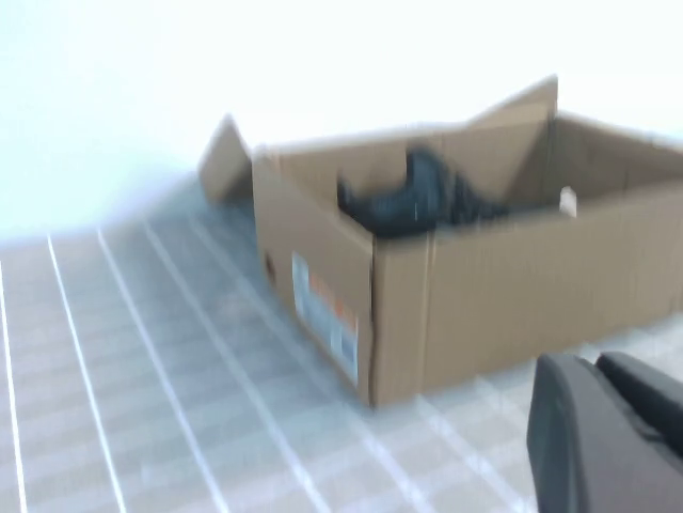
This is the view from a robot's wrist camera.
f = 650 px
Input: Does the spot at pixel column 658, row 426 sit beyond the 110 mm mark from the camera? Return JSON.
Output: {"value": false}
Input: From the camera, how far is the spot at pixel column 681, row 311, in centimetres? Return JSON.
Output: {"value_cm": 52.4}
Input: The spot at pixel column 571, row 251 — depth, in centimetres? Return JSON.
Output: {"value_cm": 41.5}
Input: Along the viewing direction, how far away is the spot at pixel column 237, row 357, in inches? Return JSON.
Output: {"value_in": 19.2}
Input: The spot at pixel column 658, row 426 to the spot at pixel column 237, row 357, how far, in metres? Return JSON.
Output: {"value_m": 0.423}
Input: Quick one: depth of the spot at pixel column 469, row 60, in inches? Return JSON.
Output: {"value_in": 31.5}
